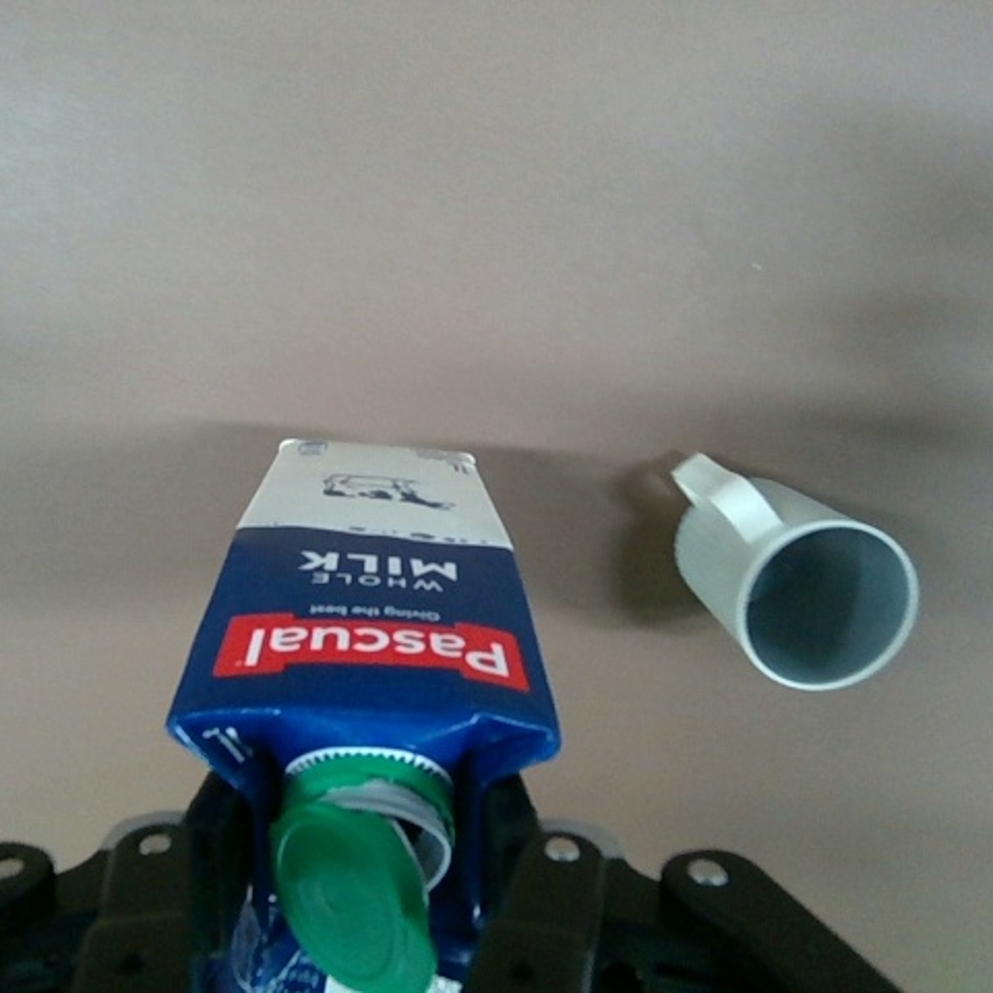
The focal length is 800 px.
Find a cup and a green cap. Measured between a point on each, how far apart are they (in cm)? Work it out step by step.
Cup: at (807, 584), depth ~ 42.9 cm
Green cap: at (352, 890), depth ~ 12.2 cm
Difference in the image plane ~ 21.9 cm
Depth difference = 42.9 - 12.2 = 30.7 cm
Distance = sqrt(difference in the image plane**2 + depth difference**2) = sqrt(21.9**2 + 30.7**2) = 37.7 cm
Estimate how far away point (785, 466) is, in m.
0.44
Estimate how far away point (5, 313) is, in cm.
41.0
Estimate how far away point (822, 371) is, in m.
0.42
